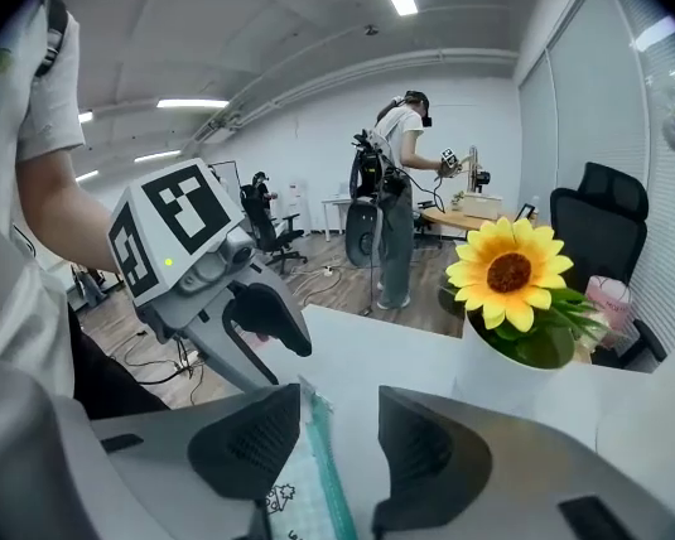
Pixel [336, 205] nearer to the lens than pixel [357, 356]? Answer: no
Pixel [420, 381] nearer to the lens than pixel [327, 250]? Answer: yes
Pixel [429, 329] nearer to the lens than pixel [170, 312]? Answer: no
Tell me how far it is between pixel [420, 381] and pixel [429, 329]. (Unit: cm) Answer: around 120.6 centimetres
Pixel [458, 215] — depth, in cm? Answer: around 114.8 centimetres
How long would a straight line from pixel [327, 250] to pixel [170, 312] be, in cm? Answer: around 277.4 centimetres
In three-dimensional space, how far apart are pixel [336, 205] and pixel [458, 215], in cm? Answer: around 232.2 centimetres
